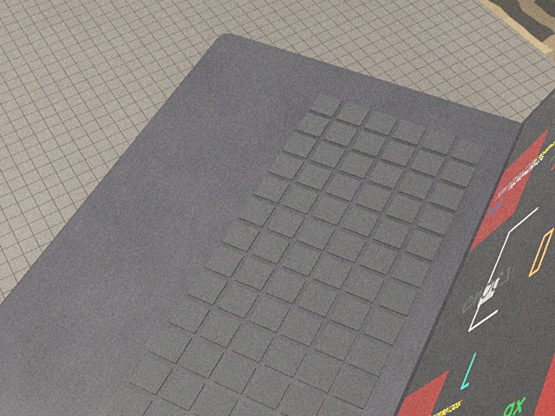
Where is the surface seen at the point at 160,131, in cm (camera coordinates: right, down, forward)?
(-7.4, -4.9, 50.6)

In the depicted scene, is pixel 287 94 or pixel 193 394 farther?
pixel 287 94

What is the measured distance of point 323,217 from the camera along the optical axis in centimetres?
45.8

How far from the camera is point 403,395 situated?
0.388 meters

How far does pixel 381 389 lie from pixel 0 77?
0.348m

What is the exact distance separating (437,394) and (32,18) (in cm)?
42.5

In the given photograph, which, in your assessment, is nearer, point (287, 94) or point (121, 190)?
point (121, 190)

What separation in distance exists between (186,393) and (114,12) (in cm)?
32.3

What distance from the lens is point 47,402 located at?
0.397 meters

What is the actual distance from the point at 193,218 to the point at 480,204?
6.51 inches

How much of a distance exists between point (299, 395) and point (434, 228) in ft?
0.413

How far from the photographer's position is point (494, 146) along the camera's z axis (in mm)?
486

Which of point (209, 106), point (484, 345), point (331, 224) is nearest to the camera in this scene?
point (484, 345)

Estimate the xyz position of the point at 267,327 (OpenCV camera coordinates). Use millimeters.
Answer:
(-5, 62, 416)

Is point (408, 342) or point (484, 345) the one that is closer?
point (484, 345)

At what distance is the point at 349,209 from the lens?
0.462 meters

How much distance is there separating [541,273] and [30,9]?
45.3 cm

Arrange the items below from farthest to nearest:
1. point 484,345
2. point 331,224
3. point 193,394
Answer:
point 331,224 > point 193,394 > point 484,345

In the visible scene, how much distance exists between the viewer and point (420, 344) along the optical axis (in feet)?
1.336

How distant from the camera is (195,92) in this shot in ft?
1.726

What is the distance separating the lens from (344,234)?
0.450 m

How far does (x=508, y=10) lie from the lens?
1.644 metres

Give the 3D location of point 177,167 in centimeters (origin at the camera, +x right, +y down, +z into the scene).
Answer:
(-6.1, -2.5, 48.7)
